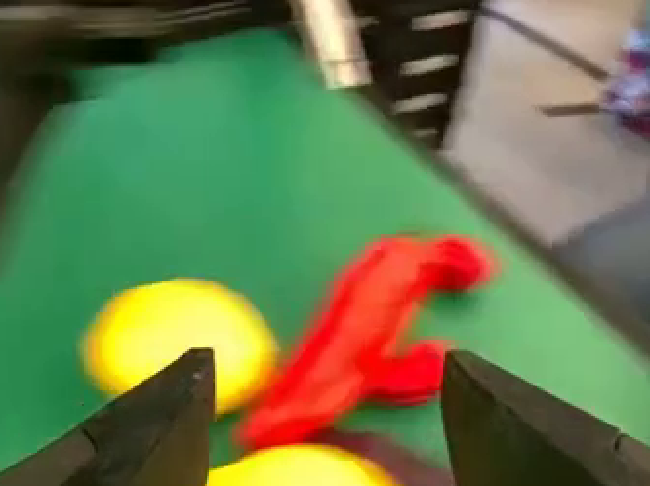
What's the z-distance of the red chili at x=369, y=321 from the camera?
10 inches
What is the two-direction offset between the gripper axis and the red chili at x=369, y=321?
right: 1 inch, down: 2 inches
